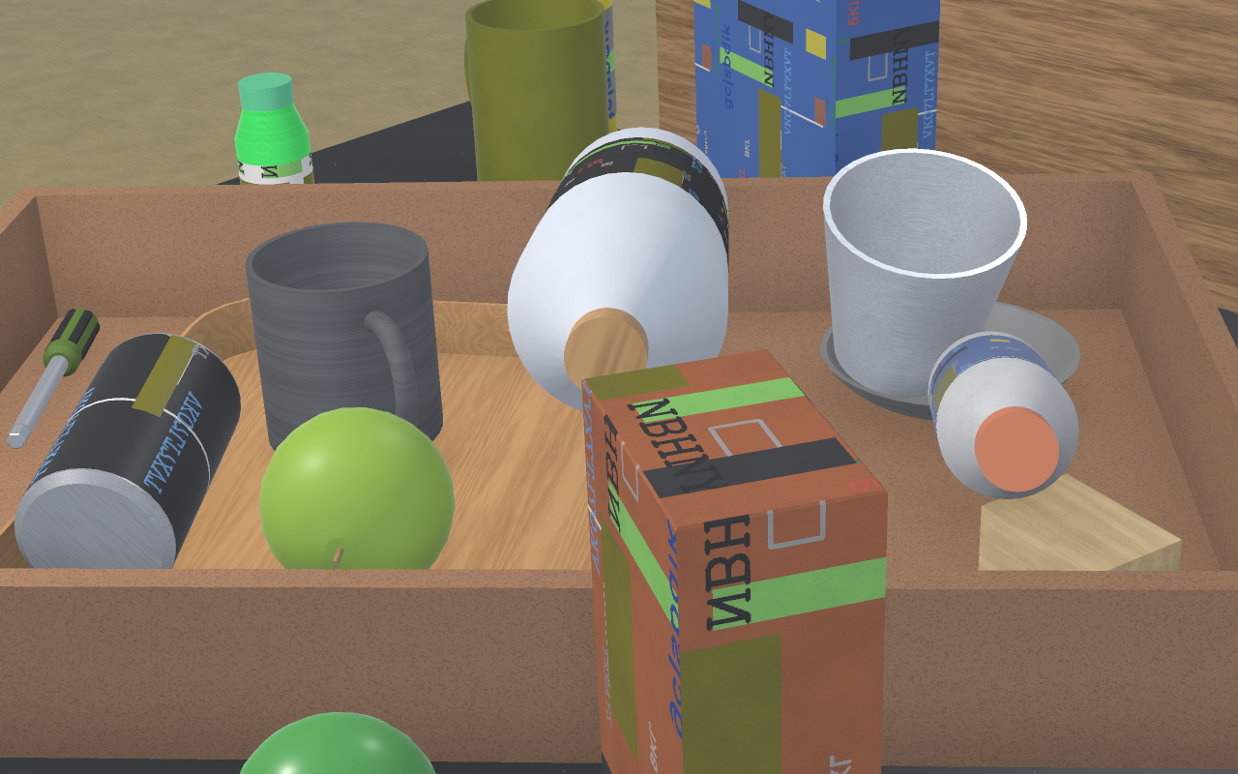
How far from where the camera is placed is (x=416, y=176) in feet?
4.183

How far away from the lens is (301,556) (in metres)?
0.778

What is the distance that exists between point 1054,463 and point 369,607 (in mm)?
255

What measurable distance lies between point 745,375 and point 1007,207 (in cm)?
32.6

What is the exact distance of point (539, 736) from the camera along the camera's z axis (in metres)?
0.715

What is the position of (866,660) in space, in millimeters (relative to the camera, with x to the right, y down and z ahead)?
(71, 78, 564)

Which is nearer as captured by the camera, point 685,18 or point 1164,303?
point 1164,303

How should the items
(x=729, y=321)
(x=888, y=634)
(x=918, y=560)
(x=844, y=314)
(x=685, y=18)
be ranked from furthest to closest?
(x=685, y=18) > (x=729, y=321) > (x=844, y=314) > (x=918, y=560) > (x=888, y=634)

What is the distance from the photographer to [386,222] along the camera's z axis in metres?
1.049

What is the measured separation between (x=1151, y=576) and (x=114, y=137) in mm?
2825

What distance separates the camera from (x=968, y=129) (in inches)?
53.30

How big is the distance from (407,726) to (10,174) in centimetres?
261.1

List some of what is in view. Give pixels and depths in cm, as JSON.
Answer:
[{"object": "can", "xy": [132, 460], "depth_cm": 79.7}, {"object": "mug", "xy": [535, 85], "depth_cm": 117.1}]

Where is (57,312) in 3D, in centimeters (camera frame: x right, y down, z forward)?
(-30.9, -4.1, 108.7)

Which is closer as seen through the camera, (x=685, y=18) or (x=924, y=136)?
(x=924, y=136)

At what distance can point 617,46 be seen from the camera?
3.617 meters

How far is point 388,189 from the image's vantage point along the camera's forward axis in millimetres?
1043

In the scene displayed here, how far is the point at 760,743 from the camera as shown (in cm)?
56.6
